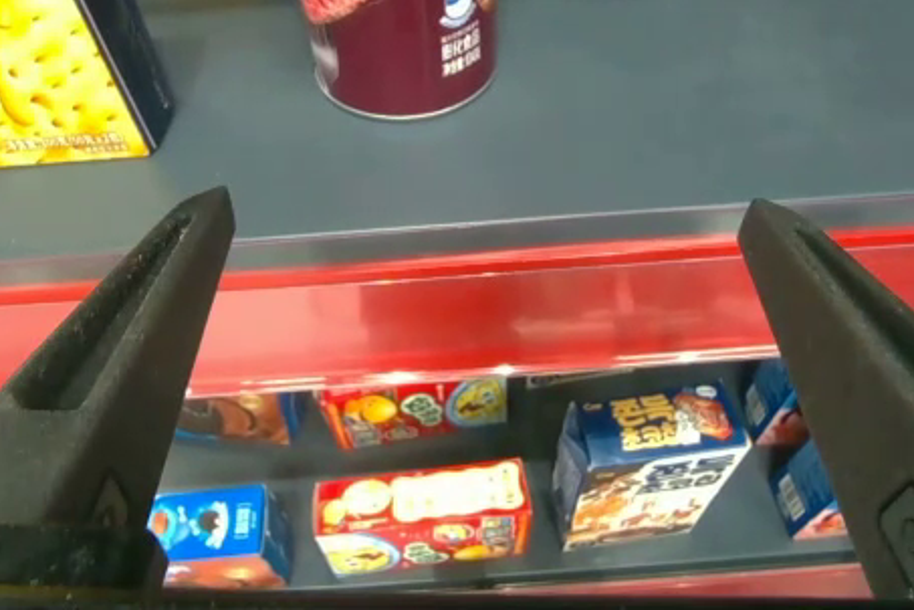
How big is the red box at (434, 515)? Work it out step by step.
Actual size: about 14.8 cm
Edges: (316, 530), (528, 504)
Size in the image = sqrt((528 - 316)^2 + (530 - 504)^2) = 214 px
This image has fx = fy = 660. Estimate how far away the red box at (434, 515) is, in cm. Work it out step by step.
Distance from the camera = focal length * actual size / size in the image = 660 * 14.8 / 214 = 45.6 cm
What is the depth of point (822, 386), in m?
0.097
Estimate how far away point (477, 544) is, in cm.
48.9
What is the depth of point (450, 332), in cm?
21.2
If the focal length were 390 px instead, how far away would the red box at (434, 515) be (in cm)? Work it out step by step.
Distance from the camera = focal length * actual size / size in the image = 390 * 14.8 / 214 = 27.0 cm
